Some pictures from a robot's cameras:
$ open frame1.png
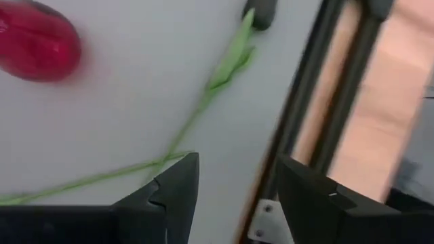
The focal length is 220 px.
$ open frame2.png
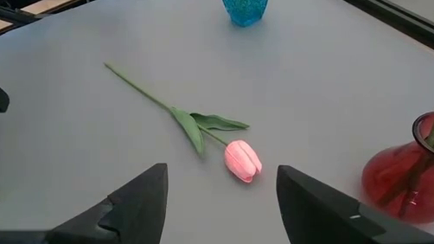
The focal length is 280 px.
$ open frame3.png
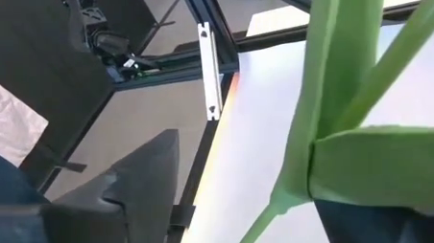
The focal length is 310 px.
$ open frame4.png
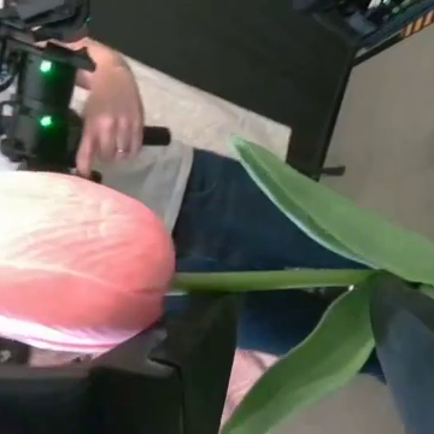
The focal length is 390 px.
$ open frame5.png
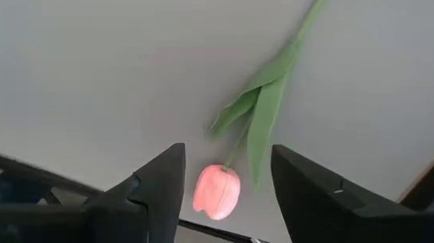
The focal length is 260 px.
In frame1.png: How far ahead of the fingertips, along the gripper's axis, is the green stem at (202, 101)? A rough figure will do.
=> 133 millimetres.
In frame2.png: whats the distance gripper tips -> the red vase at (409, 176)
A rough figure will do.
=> 202 millimetres.
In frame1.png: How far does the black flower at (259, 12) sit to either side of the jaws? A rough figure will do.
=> 32 millimetres to the right.
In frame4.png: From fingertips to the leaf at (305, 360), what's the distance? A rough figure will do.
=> 21 millimetres.
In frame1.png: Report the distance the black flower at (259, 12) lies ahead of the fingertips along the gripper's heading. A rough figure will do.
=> 154 millimetres.
